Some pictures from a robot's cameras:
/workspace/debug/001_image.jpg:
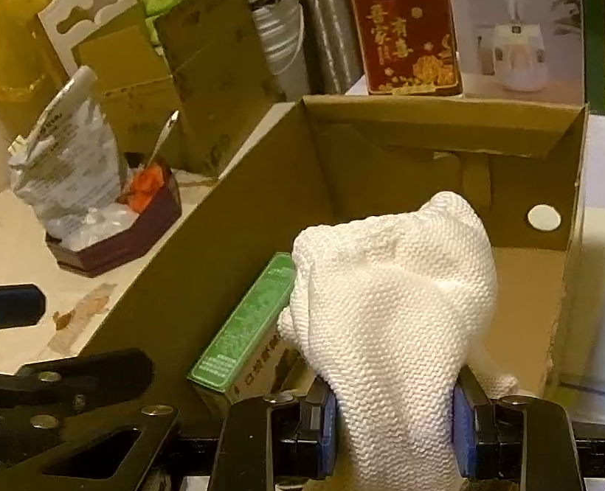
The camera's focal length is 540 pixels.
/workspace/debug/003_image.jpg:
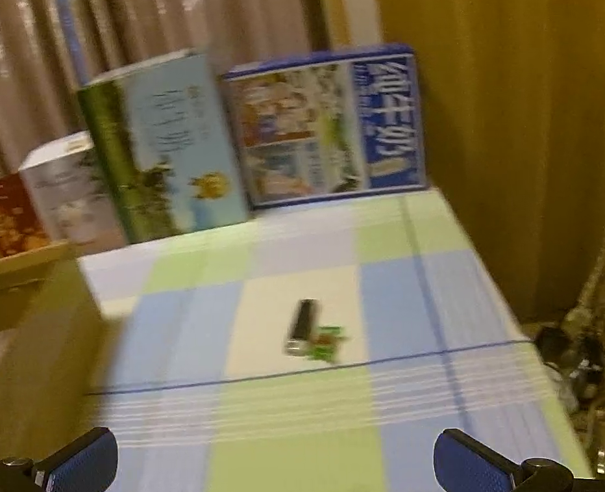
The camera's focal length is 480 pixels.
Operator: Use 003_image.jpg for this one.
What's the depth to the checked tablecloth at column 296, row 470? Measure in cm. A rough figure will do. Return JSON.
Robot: {"value_cm": 37}
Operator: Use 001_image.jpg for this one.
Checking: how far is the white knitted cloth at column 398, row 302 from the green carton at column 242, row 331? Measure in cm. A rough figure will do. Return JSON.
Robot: {"value_cm": 23}
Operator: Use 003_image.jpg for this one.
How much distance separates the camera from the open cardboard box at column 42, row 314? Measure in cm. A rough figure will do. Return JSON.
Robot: {"value_cm": 43}
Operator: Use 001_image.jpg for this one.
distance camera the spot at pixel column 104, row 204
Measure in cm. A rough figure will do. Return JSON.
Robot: {"value_cm": 111}
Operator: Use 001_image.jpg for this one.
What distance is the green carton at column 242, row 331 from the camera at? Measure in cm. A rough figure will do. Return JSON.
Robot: {"value_cm": 34}
